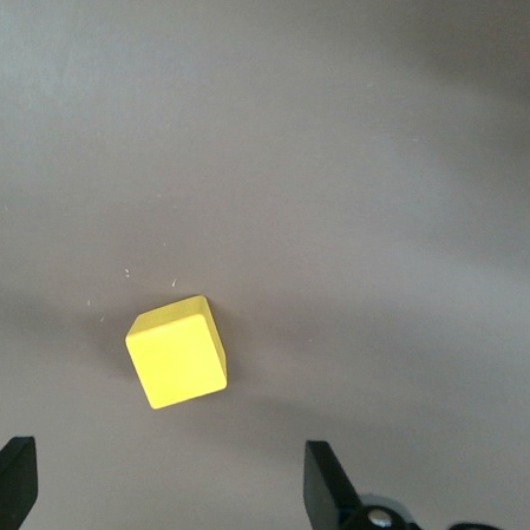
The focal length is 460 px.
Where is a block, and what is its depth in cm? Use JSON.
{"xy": [174, 345], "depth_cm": 26.8}
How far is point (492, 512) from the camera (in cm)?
34.4
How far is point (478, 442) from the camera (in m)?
0.332
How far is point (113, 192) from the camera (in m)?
0.298
